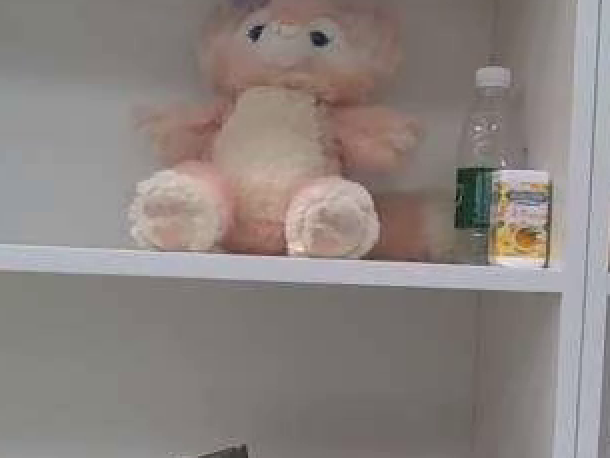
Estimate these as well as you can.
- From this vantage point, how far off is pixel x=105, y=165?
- approximately 32.1 inches
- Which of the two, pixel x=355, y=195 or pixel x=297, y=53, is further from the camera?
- pixel x=297, y=53
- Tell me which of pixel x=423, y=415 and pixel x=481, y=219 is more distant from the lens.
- pixel x=423, y=415
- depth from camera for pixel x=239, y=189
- approximately 26.7 inches
